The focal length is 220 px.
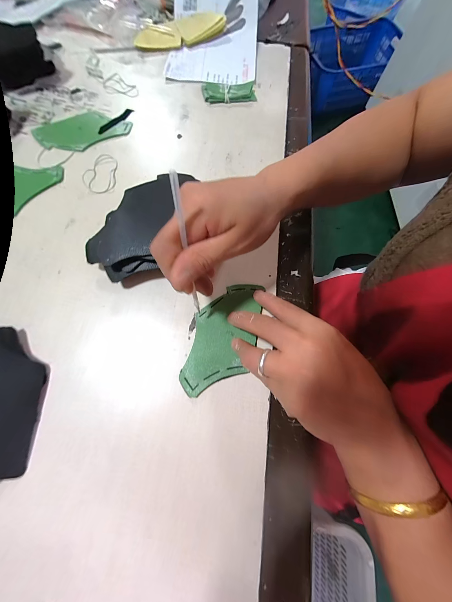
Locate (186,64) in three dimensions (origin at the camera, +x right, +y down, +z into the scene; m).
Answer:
(-0.066, -0.398, 0.373)

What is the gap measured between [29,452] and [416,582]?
310mm

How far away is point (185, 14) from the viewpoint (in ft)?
1.315

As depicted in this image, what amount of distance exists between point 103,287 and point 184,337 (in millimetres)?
108

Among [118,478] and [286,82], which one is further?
[286,82]

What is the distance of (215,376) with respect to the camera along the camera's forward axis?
220 millimetres

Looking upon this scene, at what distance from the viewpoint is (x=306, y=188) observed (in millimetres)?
191

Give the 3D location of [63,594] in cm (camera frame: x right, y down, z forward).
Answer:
(-12.5, 22.5, 17.1)

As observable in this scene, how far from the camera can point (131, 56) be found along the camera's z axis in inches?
14.75

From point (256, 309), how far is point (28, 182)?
1.116 feet

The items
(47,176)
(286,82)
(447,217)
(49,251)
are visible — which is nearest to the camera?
(447,217)

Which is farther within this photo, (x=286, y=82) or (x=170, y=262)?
(x=286, y=82)

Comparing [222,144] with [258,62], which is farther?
[258,62]

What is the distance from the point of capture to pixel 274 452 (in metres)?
0.207

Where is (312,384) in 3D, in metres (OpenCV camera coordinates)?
(0.060, 0.058, 0.153)

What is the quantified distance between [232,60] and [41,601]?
0.672 m

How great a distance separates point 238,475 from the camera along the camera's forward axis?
0.198 meters

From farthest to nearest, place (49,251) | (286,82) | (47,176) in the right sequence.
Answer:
1. (286,82)
2. (47,176)
3. (49,251)

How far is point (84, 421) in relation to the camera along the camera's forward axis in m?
0.208

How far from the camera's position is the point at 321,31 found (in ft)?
4.243

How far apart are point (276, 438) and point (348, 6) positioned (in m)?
2.247

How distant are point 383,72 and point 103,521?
1.974 metres

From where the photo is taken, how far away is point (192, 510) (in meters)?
0.188
